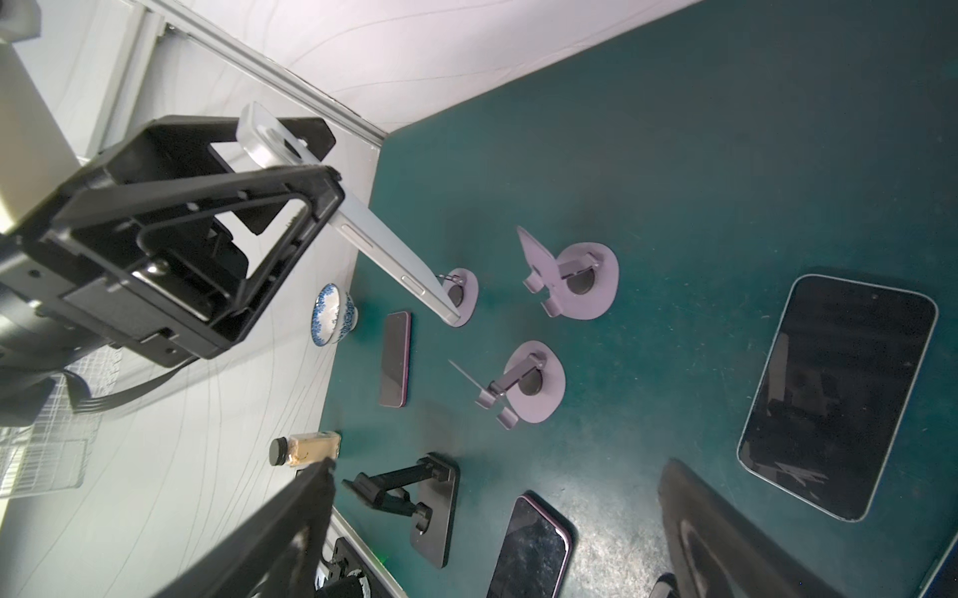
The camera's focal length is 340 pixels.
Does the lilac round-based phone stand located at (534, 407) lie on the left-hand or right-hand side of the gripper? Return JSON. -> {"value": "right"}
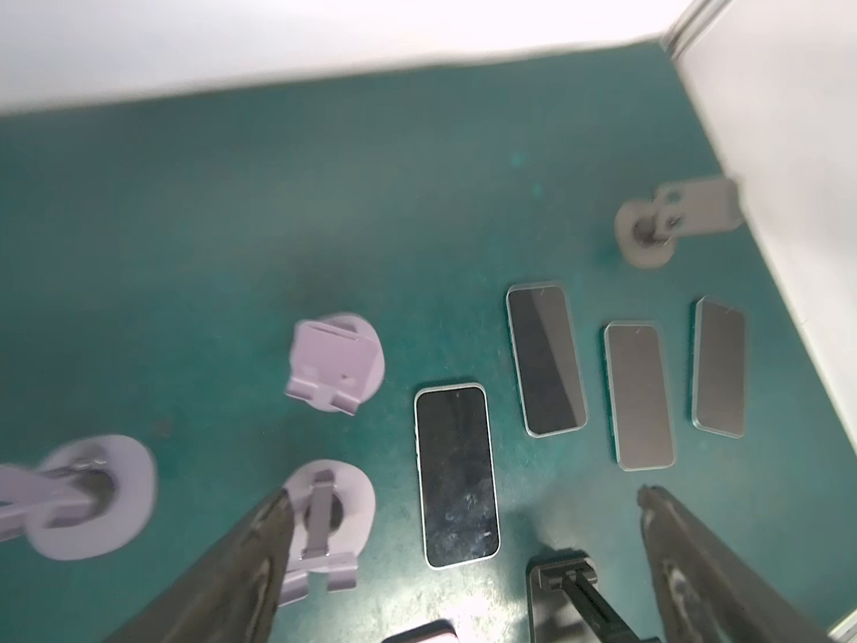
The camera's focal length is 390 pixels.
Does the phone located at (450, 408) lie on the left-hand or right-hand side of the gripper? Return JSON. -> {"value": "left"}
